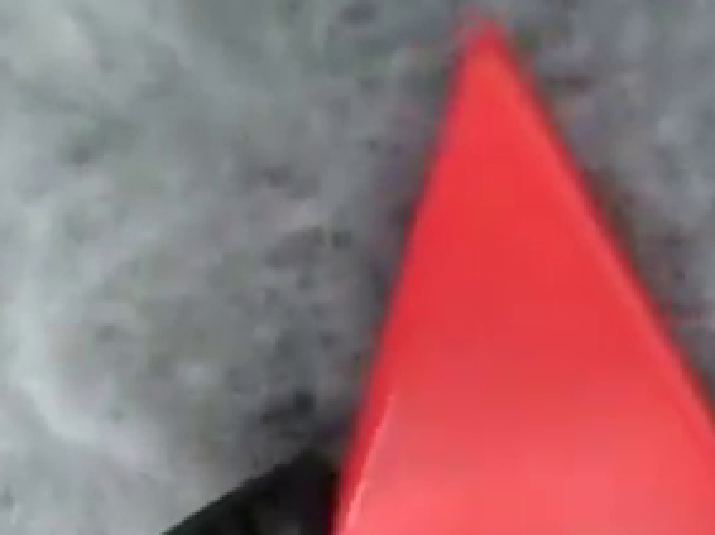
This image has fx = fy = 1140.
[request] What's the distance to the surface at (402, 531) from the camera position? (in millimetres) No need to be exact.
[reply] Roughly 106 mm from the viewpoint.
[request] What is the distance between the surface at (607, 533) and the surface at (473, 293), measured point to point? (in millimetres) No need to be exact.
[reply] Estimated: 28 mm.
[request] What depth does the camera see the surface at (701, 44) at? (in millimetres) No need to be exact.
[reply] I'd estimate 87 mm.
